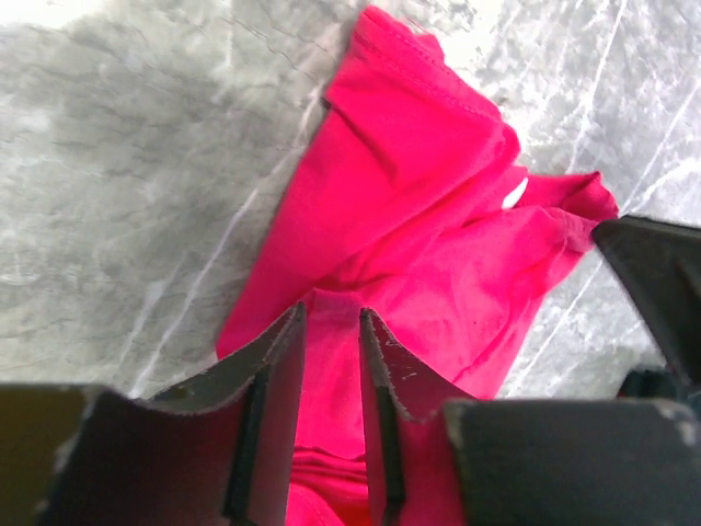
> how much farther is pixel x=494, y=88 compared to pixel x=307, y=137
1.9 inches
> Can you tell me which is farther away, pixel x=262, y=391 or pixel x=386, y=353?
Pixel x=386, y=353
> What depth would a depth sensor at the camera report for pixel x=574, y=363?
16.3 inches
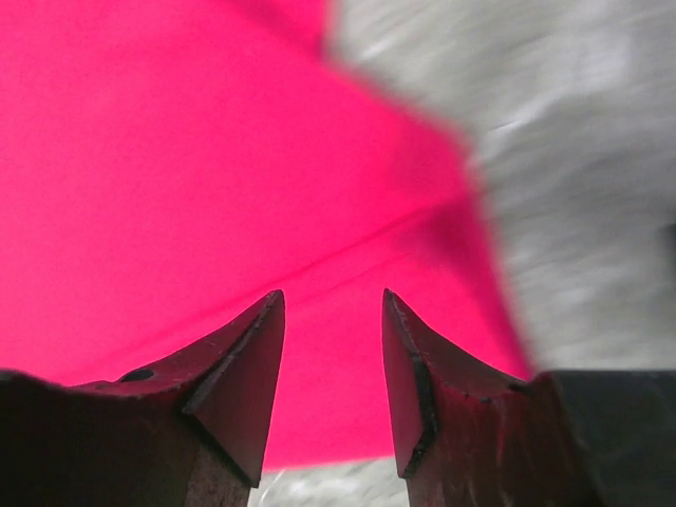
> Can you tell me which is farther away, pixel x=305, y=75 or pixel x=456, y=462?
Pixel x=305, y=75
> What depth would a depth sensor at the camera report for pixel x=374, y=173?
7.4 inches
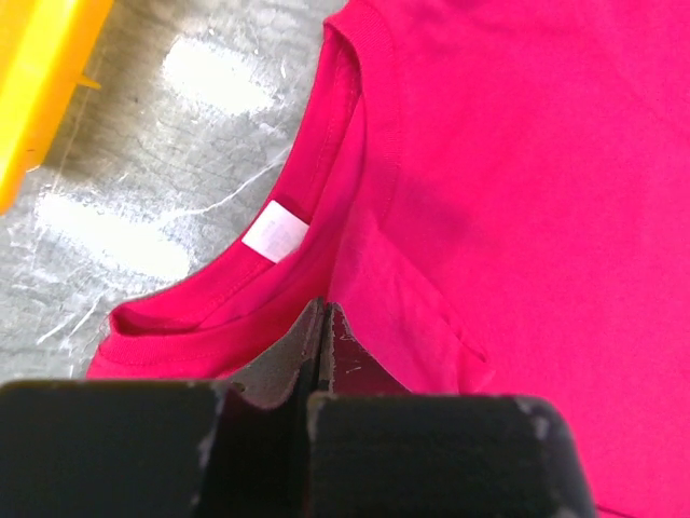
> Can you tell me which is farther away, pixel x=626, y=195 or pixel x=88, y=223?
Pixel x=626, y=195
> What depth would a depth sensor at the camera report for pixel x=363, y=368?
3.5 inches
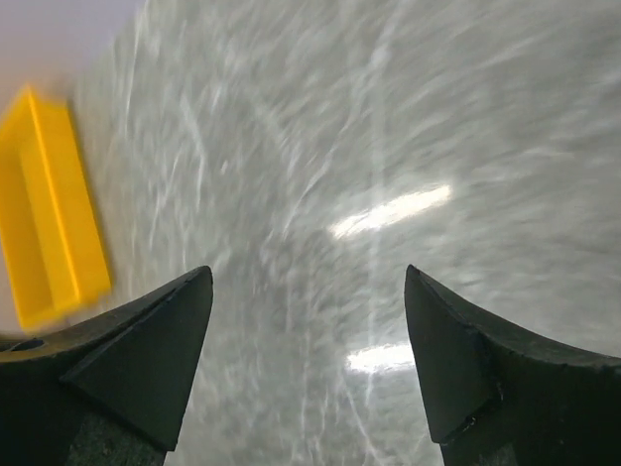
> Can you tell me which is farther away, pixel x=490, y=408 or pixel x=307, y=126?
Pixel x=307, y=126
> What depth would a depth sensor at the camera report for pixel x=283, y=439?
18.7 inches
